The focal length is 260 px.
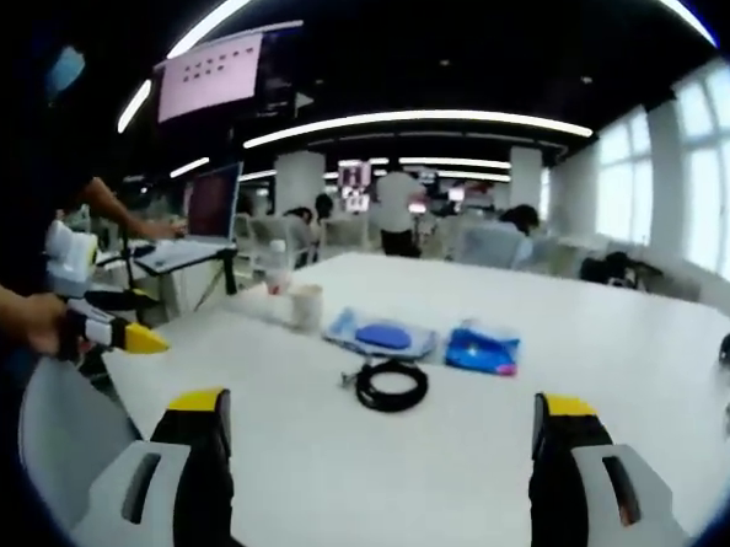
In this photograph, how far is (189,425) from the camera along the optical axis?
62mm

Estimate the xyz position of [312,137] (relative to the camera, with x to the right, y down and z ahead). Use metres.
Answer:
(-1.186, -3.024, 5.143)

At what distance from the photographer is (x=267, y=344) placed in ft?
1.51

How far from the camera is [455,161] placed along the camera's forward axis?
17.642 feet

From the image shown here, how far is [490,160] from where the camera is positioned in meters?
5.09

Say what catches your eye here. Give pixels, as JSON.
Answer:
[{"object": "cable", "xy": [391, 384]}]

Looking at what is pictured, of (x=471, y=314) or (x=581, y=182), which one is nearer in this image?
(x=471, y=314)

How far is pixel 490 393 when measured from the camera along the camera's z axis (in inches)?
12.60

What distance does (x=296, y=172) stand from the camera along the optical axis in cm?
542.4

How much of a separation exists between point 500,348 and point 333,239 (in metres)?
2.14

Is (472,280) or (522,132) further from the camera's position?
(522,132)

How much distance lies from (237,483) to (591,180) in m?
5.32

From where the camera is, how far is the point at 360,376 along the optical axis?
1.186 feet

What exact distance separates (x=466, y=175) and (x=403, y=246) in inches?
143.40

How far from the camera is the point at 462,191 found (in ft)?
18.22

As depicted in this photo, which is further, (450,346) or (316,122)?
(316,122)

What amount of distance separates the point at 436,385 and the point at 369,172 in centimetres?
344.2

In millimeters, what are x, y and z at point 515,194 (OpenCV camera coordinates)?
(3288, -1765, 4870)
